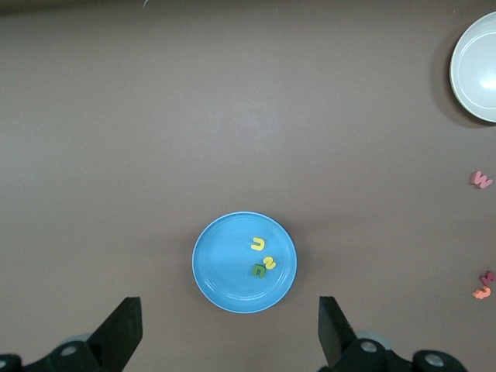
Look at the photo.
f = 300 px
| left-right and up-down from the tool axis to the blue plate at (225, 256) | Left by 4.0 cm and down by 10.4 cm. |
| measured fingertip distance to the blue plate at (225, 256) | 42.9 cm. |
